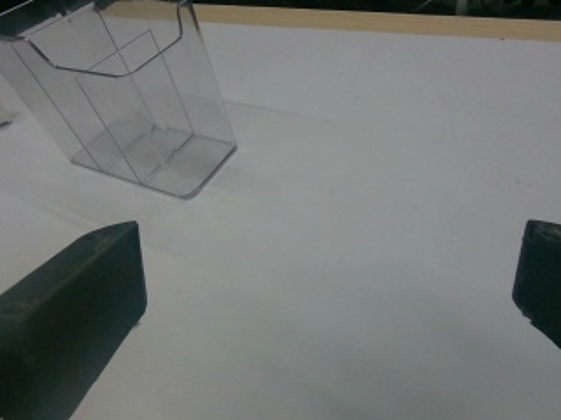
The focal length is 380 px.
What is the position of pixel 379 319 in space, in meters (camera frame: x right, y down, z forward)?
(0.045, 0.049, 0.169)

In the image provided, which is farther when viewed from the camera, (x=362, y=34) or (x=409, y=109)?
(x=362, y=34)

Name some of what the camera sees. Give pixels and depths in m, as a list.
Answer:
- box [109, 97]: 0.198 m

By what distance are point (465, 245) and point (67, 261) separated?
176 mm

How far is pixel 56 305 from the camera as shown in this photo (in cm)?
6.1

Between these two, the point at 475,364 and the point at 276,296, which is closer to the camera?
the point at 475,364

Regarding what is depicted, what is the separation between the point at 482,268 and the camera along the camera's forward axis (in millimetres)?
177

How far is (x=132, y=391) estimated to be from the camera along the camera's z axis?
0.548ft

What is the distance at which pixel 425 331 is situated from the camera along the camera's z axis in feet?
0.532

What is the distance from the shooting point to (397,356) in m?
0.157

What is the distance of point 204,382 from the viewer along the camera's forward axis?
164mm

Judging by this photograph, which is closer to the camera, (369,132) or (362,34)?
(369,132)

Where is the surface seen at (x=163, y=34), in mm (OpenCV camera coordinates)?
(-69, -106, 229)

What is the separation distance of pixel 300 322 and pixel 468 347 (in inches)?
2.83

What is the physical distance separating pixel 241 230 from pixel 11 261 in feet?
0.468

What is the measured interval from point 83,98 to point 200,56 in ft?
0.227

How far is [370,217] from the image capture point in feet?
0.685

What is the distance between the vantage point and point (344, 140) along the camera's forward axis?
25.6 cm
